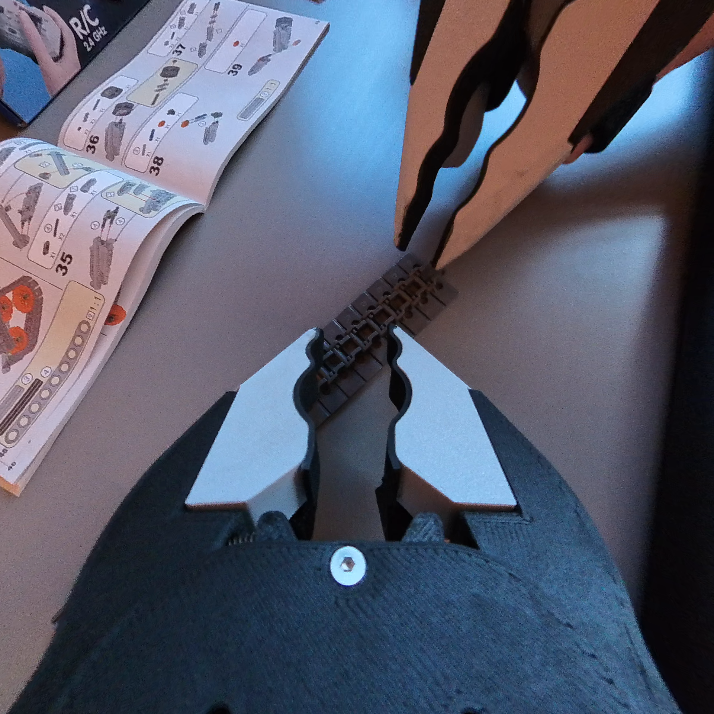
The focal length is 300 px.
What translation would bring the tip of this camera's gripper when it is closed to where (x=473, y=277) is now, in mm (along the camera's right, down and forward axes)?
(67, -31, 18)

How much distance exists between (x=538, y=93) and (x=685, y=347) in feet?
0.454

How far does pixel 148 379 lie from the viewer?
0.163 metres

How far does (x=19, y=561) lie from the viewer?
142 mm

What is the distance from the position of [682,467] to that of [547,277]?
0.106 metres

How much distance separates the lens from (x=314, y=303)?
17.1 cm

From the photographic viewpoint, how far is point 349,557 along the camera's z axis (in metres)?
0.052

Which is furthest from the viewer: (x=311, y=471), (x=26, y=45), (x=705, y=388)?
(x=26, y=45)

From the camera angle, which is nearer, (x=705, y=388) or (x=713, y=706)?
(x=713, y=706)

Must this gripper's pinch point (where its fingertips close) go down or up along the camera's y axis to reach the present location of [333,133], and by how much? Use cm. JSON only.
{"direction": "up", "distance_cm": 13.8}

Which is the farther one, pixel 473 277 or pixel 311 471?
pixel 473 277

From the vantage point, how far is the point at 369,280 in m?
0.174

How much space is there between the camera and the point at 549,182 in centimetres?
18.5

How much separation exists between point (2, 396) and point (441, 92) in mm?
263

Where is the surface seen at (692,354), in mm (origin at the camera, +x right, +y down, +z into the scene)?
(161, -1, 144)

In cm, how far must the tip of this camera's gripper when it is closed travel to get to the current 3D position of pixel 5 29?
29.7

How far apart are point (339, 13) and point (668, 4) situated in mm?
248

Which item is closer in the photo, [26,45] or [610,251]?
[610,251]

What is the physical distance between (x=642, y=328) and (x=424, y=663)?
7.58 inches

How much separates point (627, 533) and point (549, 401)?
6.4 centimetres

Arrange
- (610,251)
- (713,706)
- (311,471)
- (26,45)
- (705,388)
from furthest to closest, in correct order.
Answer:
1. (26,45)
2. (610,251)
3. (705,388)
4. (713,706)
5. (311,471)

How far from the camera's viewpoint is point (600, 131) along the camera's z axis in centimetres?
11.4

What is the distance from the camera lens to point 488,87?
0.136m

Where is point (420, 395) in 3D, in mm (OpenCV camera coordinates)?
(20, 12, 92)

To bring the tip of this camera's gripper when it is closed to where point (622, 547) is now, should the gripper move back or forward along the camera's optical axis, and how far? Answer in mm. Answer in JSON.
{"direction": "back", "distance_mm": 20}

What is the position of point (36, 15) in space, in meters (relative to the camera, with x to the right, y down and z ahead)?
(-0.212, -0.226, 0.198)

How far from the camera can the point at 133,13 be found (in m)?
0.242
